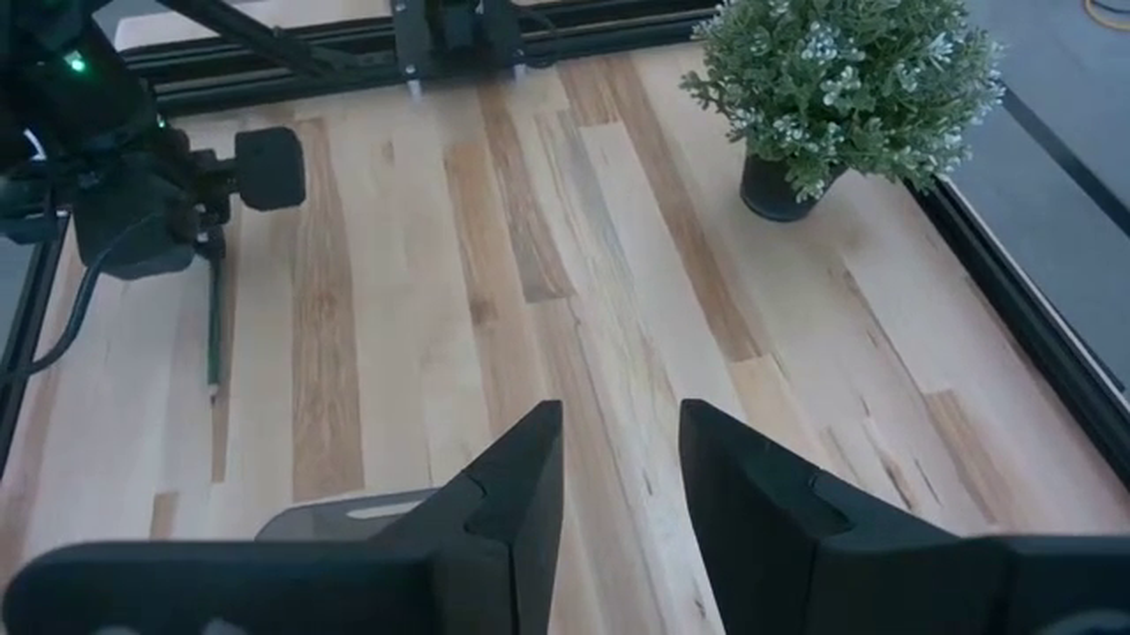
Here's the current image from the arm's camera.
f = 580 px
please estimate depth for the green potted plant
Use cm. 34 centimeters.
